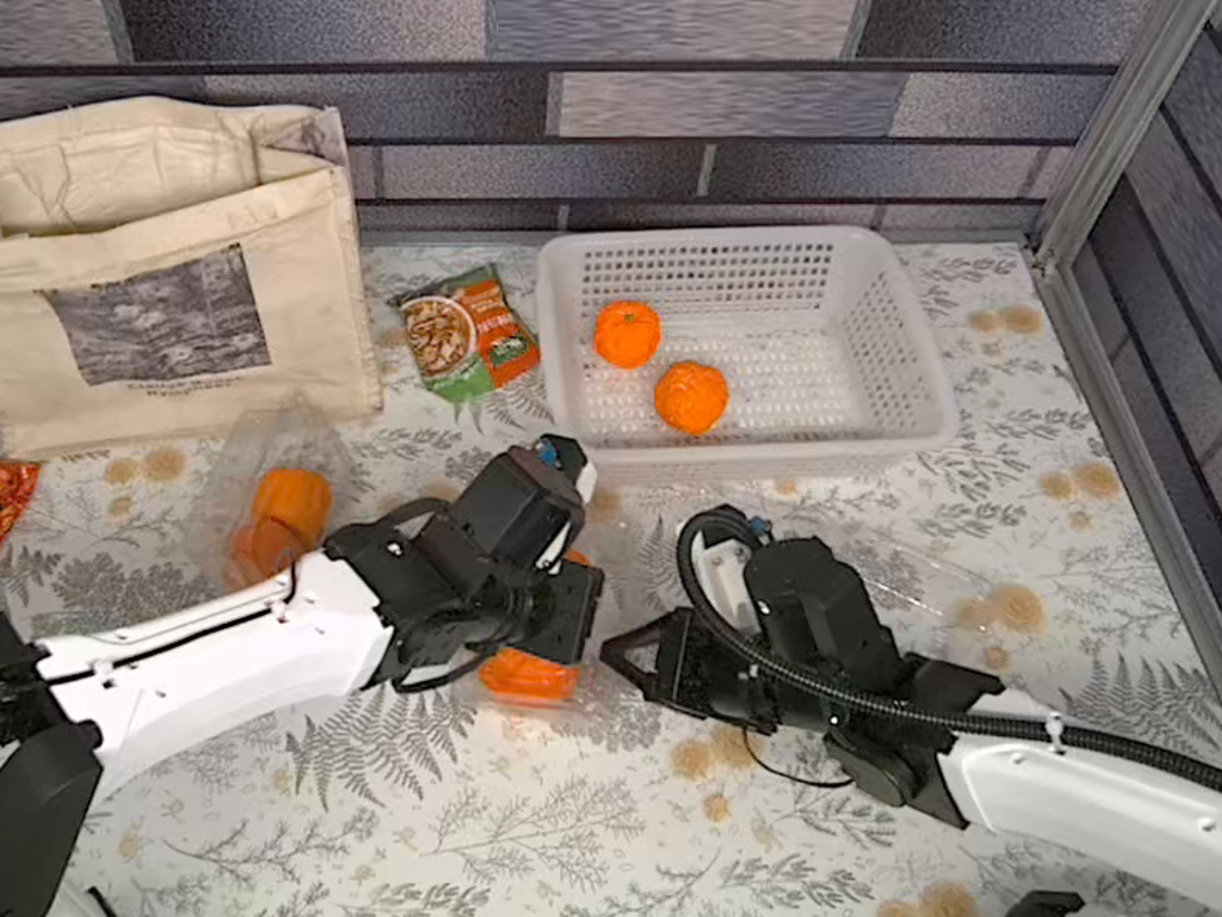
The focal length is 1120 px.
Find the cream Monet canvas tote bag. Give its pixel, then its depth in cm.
(142, 267), 87.5 cm
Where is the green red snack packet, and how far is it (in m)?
(466, 338), 1.139 m
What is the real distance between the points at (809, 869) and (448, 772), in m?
0.28
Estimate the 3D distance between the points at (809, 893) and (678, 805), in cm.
10.8
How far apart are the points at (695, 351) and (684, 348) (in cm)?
1.6
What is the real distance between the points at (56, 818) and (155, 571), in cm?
56.0
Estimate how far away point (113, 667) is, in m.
0.48
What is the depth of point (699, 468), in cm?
108.1
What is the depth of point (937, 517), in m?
1.02
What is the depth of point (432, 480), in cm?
104.0
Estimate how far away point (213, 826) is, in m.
0.85
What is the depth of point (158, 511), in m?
1.02
